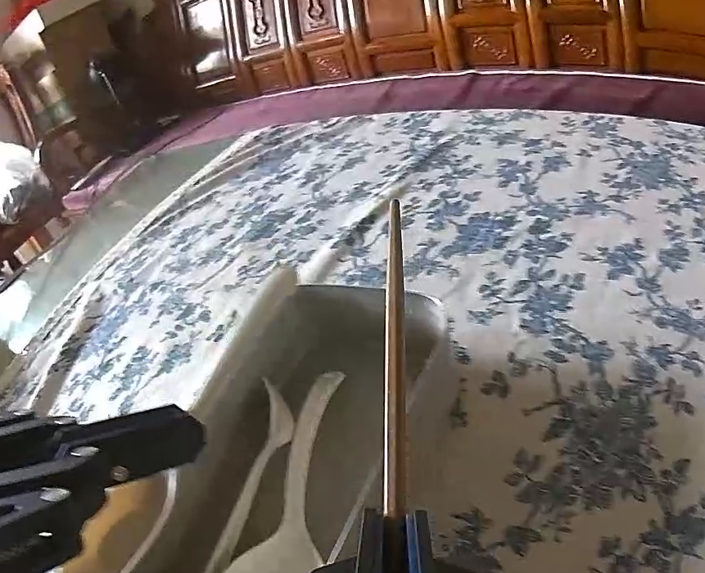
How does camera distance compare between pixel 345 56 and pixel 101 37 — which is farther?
pixel 101 37

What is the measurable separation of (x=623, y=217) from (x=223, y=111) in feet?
4.74

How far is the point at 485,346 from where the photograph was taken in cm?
30.3

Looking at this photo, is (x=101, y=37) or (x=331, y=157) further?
(x=101, y=37)

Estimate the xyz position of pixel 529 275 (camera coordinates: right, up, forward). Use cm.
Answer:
(12.4, 1.1, 34.4)

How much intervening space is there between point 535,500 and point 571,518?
2.1cm

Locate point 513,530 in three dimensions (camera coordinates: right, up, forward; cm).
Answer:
(7.6, -11.2, 20.7)

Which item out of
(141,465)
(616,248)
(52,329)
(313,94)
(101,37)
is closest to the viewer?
(141,465)

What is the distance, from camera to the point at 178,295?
472mm

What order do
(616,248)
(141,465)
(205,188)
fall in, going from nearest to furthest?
1. (141,465)
2. (616,248)
3. (205,188)

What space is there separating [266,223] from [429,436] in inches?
13.43

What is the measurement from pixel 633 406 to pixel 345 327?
0.18 meters

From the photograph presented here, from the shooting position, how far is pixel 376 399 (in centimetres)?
29.3

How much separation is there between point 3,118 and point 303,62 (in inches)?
49.68

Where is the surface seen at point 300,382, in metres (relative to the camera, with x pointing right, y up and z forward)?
(-0.034, -0.061, 0.319)

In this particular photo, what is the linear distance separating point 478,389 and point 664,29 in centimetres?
109.0

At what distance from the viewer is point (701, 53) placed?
85.2 cm

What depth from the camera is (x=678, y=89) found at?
32.71 inches

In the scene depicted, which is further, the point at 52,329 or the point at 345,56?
the point at 345,56

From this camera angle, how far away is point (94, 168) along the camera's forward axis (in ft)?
5.15

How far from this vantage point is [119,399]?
381 mm

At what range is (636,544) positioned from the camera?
0.590 ft

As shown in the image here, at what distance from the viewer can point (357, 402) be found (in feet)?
0.97
